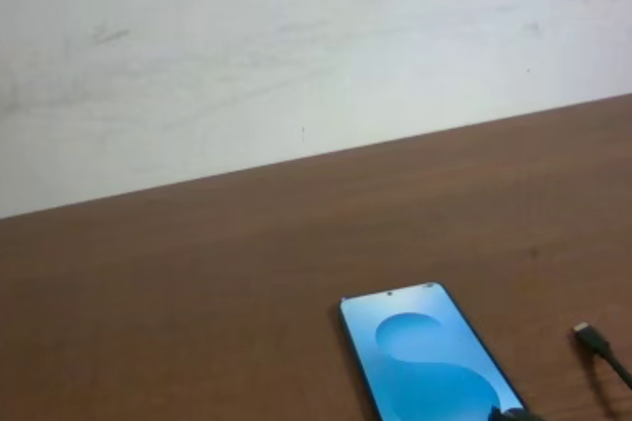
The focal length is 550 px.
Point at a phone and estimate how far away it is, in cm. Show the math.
Position in the image: (438, 385)
Edges: (378, 411), (498, 369)
Size in pixels = √((498 − 378)² + (411 − 369)²) = 127 px
True size ≈ 7.4 cm
Depth = focal length × true size ÷ size in pixels = 550 × 7.4 ÷ 127 = 32.0 cm
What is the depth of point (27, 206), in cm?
62.5
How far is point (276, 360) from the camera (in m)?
0.35
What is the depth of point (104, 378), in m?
0.37
